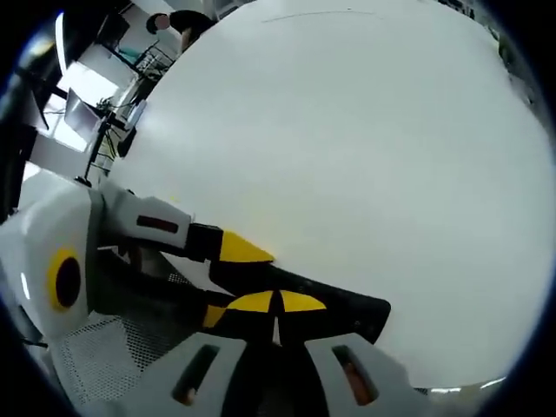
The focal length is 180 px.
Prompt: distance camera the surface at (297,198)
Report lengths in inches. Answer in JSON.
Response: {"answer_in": 6.0}

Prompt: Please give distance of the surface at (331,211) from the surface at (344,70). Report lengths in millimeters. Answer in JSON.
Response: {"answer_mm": 174}

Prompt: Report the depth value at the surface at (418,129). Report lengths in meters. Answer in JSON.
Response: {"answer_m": 0.120}

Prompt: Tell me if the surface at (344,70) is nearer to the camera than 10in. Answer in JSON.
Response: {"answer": true}

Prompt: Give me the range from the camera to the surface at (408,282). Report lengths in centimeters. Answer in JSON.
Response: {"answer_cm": 10.4}

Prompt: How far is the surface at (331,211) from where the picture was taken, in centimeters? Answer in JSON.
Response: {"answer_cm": 14.0}

